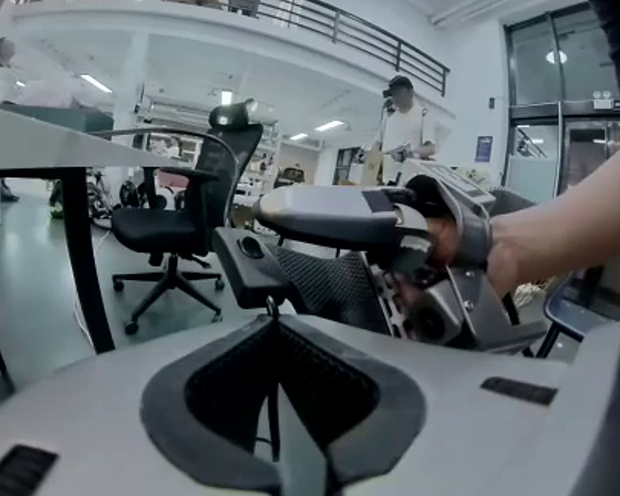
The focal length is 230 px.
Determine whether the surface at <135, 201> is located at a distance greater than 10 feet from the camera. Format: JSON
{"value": false}

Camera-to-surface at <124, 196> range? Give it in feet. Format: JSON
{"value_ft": 6.7}

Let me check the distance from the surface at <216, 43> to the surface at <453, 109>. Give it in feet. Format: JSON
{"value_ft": 14.0}

